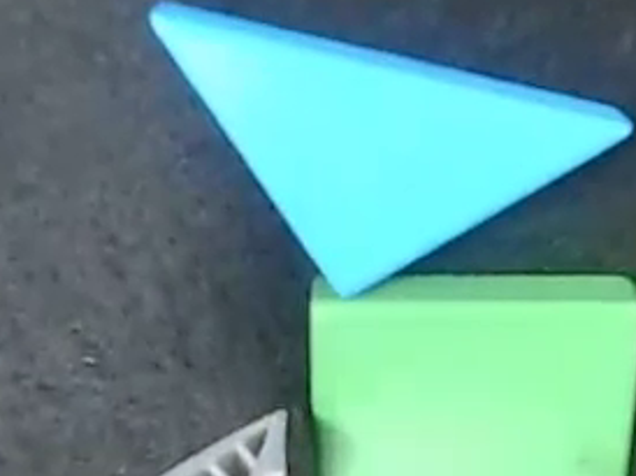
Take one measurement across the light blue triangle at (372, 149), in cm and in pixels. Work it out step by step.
Actual span ≈ 2.5 cm
Endpoints: (339, 293), (395, 55)
Span in the image = √((395 − 339)² + (293 − 55)²) = 244 px
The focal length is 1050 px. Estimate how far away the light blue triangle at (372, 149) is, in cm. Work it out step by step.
Distance = focal length × actual span / span in the image = 1050 × 2.5 / 244 = 10.8 cm
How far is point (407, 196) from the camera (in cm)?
10.3
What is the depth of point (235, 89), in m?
0.097
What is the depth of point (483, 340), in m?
0.109
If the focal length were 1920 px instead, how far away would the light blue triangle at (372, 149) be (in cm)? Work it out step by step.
Distance = focal length × actual span / span in the image = 1920 × 2.5 / 244 = 19.7 cm
